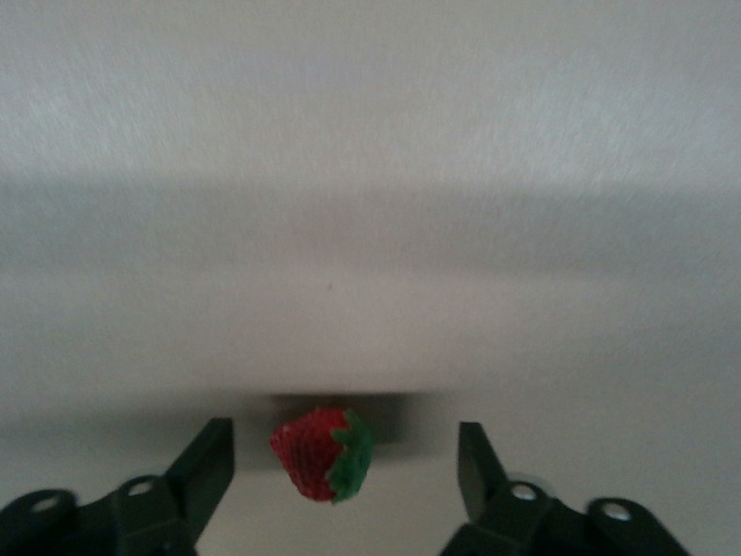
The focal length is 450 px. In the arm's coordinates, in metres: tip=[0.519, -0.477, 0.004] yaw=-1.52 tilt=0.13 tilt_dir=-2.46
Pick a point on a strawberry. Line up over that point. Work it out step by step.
Strawberry: pixel (322, 448)
Where the gripper would land: (345, 452)
Gap right in the picture ≈ -0.007 m
Gap up in the picture ≈ 0.011 m
Picture right, in the arm's axes = (cos(yaw), sin(yaw)) = (cos(-1.52), sin(-1.52)) = (0.051, -0.999)
Picture up, in the arm's axes = (-sin(yaw), cos(yaw)) = (0.999, 0.051)
Move = gap right × picture right + gap up × picture up = -0.007 × (0.051, -0.999) + 0.011 × (0.999, 0.051) = (0.011, 0.008) m
Goal = tip + move = (0.519, -0.477) + (0.011, 0.008) = (0.530, -0.469) m
Distance to move = √(0.011² + 0.008²) = 0.014 m
Lined up to begin with (within 0.02 m)? 0.014 < 0.02, so yes
